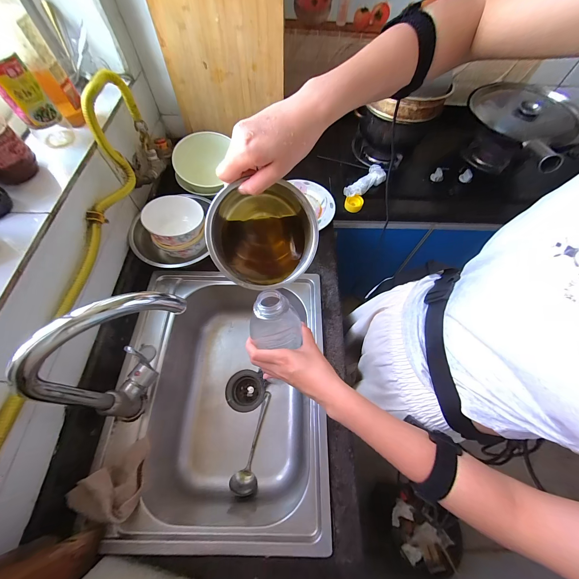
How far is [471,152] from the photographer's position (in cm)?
90.8

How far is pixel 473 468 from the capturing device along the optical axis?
0.28 m

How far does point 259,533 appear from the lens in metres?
0.43

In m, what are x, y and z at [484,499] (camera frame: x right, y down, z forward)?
(0.196, 0.211, 0.250)

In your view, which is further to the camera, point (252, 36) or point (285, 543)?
point (252, 36)

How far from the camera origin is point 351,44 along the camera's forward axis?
34.83 inches

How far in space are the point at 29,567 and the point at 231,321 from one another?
54.6 cm

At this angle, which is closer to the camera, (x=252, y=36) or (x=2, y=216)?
(x=2, y=216)

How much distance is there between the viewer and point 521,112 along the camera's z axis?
803 millimetres

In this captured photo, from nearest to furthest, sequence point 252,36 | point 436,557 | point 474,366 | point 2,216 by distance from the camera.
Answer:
1. point 474,366
2. point 2,216
3. point 252,36
4. point 436,557

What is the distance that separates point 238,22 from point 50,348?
0.76 metres

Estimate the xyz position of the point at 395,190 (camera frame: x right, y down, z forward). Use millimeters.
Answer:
(344, -324, 812)

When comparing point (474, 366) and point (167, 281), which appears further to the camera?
point (167, 281)

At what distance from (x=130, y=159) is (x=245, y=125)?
0.60 meters

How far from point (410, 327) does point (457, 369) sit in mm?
85

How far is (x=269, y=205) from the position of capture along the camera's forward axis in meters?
0.36

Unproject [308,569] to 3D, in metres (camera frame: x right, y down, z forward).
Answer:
(0.031, 0.457, 0.407)

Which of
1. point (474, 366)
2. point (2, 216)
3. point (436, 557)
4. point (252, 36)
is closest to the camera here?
point (474, 366)

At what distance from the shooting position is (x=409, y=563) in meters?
0.80

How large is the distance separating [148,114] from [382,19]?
824 mm

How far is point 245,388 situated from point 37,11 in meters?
0.99

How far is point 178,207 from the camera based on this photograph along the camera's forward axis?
0.63 m

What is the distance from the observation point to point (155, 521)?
0.44 metres
